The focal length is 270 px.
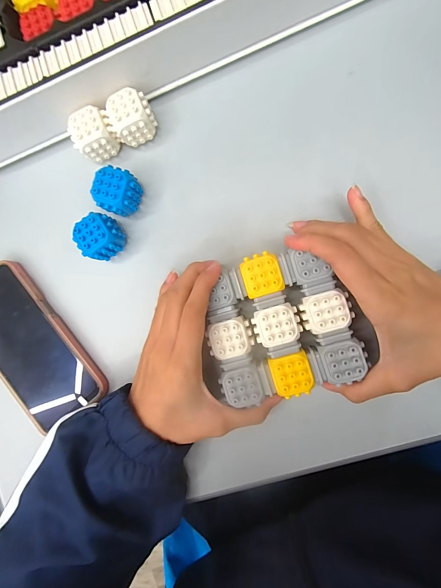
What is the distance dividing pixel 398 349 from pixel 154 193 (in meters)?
0.241

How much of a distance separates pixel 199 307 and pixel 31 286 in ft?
0.610

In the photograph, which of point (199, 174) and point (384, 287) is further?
point (199, 174)

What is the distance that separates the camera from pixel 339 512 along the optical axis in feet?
0.732

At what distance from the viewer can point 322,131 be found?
9.54 inches

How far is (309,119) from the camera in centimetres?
24.5

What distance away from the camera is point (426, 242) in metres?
0.235

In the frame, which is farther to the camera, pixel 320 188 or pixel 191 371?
pixel 320 188

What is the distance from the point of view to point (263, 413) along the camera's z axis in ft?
0.726

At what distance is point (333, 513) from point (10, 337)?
33.1cm

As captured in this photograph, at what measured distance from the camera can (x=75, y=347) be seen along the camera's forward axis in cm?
26.3

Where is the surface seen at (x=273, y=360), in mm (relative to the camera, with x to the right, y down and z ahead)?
(42, 53, 218)

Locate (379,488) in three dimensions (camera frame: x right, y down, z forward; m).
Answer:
(0.143, 0.174, 0.246)

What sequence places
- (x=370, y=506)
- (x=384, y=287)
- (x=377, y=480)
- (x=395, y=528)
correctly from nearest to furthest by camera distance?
1. (x=384, y=287)
2. (x=395, y=528)
3. (x=370, y=506)
4. (x=377, y=480)

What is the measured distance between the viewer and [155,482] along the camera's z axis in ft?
0.705

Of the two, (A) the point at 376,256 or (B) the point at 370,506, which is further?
(B) the point at 370,506

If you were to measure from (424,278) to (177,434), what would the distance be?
214 mm

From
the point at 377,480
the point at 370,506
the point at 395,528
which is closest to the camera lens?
the point at 395,528

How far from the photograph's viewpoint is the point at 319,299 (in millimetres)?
208

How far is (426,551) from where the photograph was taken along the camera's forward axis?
19.0 centimetres

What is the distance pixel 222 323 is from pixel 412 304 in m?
0.133

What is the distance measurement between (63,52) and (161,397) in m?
0.283

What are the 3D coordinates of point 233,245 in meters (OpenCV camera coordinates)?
(0.012, -0.045, 0.253)
